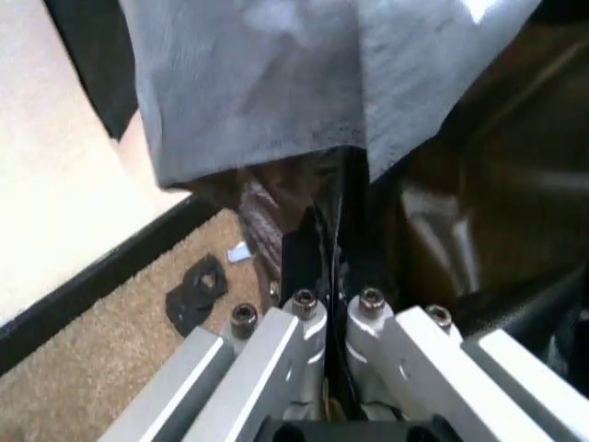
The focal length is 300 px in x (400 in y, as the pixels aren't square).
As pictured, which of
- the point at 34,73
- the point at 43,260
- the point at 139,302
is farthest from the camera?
the point at 139,302

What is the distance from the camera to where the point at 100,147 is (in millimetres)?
314

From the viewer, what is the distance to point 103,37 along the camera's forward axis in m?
0.22

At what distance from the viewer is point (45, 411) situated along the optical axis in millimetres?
338

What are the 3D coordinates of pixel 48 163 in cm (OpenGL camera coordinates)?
(-23.7, 4.3, -28.3)

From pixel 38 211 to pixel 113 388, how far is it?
174mm

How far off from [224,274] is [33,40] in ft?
0.92

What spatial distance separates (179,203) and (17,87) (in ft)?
0.68

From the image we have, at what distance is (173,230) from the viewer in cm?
44.0

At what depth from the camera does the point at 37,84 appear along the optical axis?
0.25 metres

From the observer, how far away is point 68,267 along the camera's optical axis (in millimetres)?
353

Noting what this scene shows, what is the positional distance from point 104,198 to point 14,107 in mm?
110

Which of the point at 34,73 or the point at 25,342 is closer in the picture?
the point at 34,73

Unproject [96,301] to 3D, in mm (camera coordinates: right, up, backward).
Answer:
(-269, -80, -400)

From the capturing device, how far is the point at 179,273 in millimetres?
433

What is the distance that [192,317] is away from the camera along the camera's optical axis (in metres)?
0.40

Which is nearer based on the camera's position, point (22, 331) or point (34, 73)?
point (34, 73)
